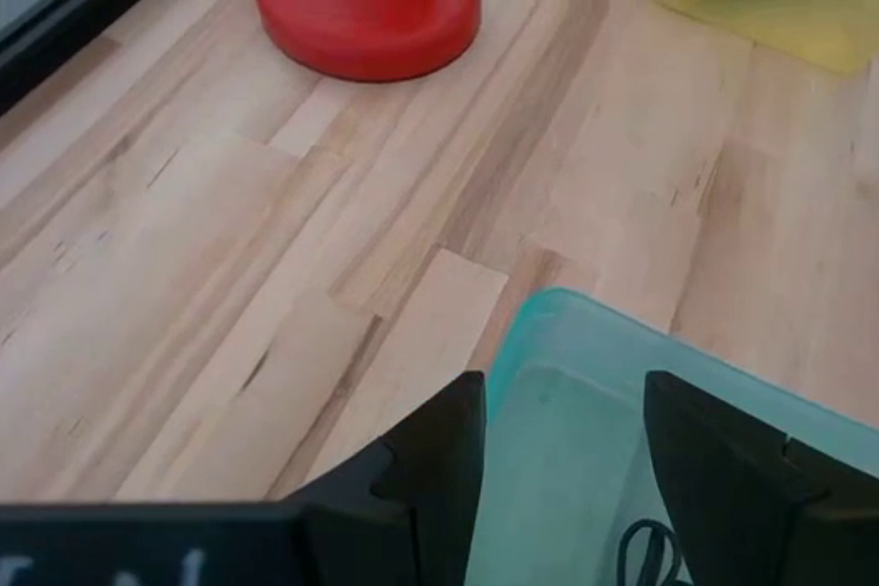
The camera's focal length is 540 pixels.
gap fingertips the teal bin at (570,486) (centimeters): 16
